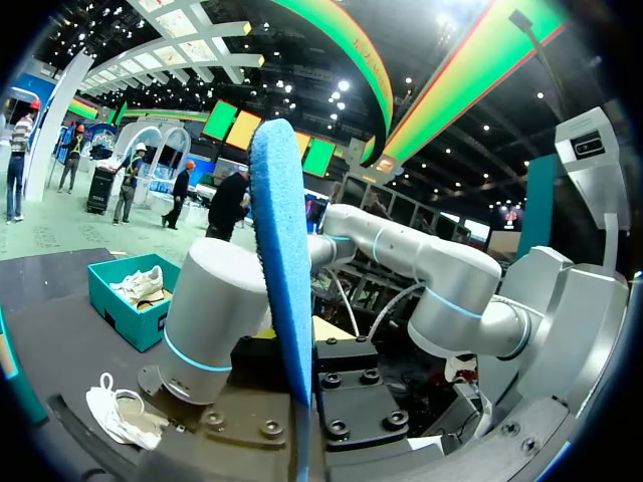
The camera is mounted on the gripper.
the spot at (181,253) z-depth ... 2.92 m
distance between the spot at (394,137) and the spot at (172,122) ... 5.98 m
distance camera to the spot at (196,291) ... 0.16 m
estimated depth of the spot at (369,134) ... 5.66 m
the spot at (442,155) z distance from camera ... 4.99 m
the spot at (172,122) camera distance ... 4.22 m
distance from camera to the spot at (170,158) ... 4.34 m
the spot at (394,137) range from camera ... 4.62 m
